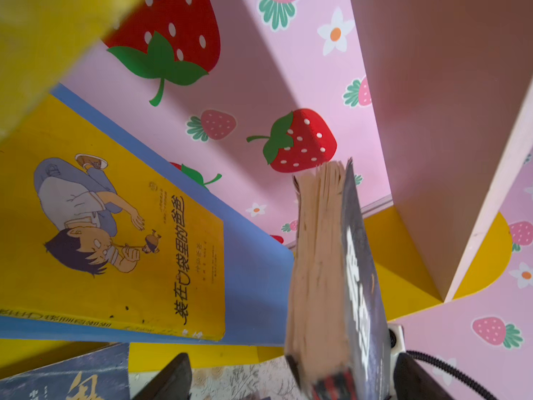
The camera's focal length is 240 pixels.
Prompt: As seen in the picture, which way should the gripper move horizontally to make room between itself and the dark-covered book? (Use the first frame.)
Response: right

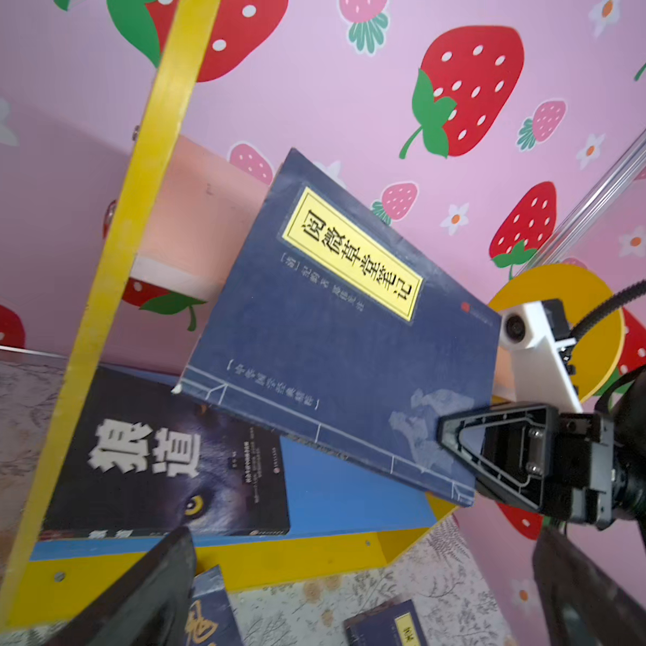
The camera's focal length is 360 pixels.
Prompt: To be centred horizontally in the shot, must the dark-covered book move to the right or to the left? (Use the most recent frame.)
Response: right

